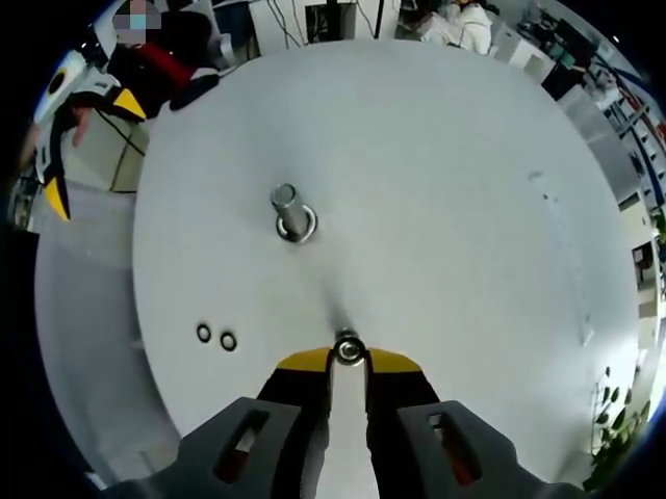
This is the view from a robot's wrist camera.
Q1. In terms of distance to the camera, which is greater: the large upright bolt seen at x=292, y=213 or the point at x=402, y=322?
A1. the point at x=402, y=322

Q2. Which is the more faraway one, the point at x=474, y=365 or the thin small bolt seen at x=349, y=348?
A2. the point at x=474, y=365

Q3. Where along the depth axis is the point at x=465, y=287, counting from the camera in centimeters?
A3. 18.8 centimeters

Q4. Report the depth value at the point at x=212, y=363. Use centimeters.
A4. 16.9 centimeters

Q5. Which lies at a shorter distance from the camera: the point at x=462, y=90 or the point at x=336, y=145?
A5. the point at x=336, y=145

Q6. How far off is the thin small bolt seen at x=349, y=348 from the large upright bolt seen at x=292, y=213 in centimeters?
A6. 9.6 centimeters

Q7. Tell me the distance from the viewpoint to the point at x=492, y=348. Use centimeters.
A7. 17.2 centimeters

